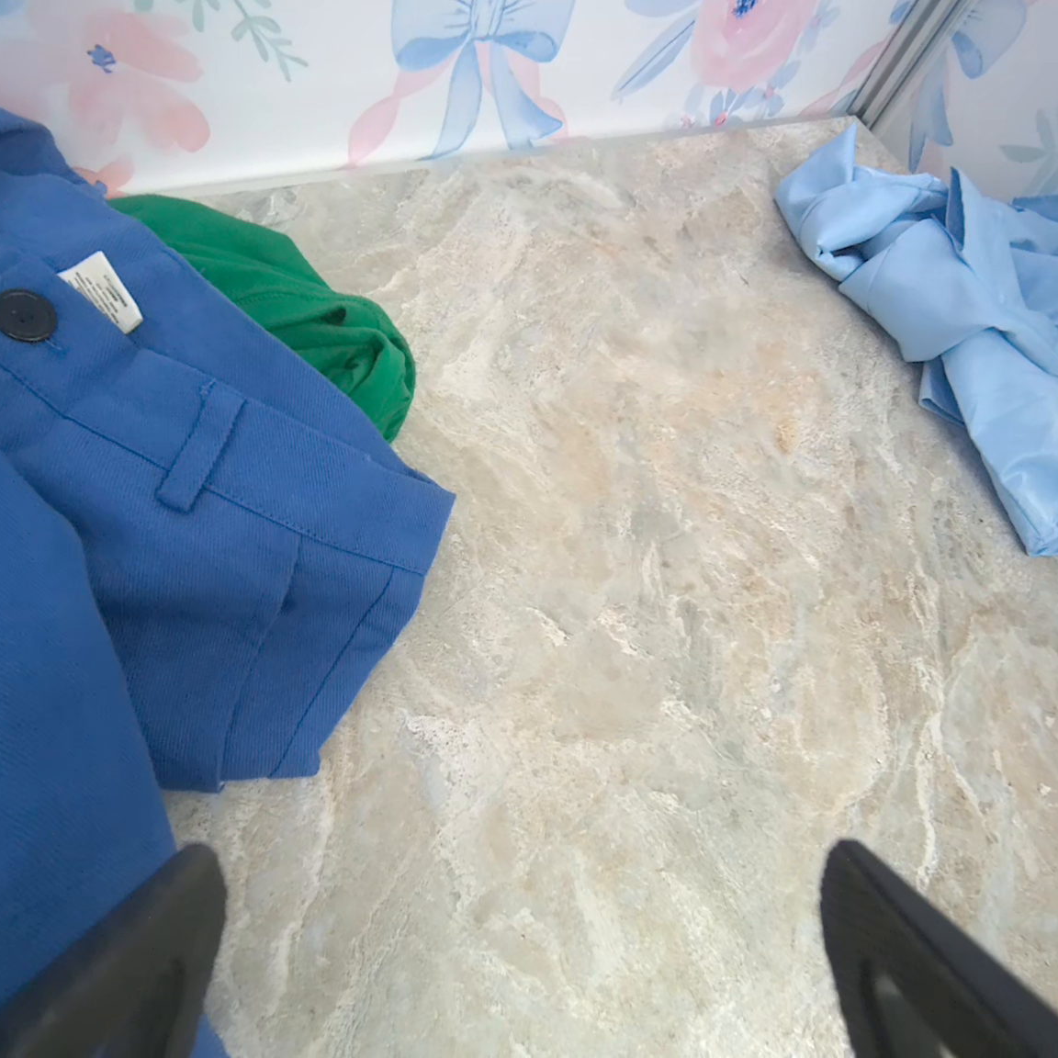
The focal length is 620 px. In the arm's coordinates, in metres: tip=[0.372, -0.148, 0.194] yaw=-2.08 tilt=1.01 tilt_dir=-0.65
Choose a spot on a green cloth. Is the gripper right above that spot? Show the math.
Green cloth: pixel (338, 329)
Going straight down, the gripper lands at: (420, 893)
Gap right in the picture ≈ -0.060 m
Gap up in the picture ≈ 0.208 m
Picture right, in the arm's axes = (cos(yaw), sin(yaw)) = (cos(-2.08), sin(-2.08)) = (-0.487, -0.873)
Picture up, in the arm's axes = (-sin(yaw), cos(yaw)) = (0.873, -0.487)
Move = gap right * picture right + gap up * picture up = -0.060 * (-0.487, -0.873) + 0.208 * (0.873, -0.487) = (0.211, -0.049) m
Target = tip + move = (0.372, -0.148) + (0.211, -0.049) = (0.583, -0.197) m
Distance to move = sqrt(0.211^2 + (-0.049)^2) = 0.217 m
Lined up (within 0.02 m)? 0.217 >= 0.02, so no
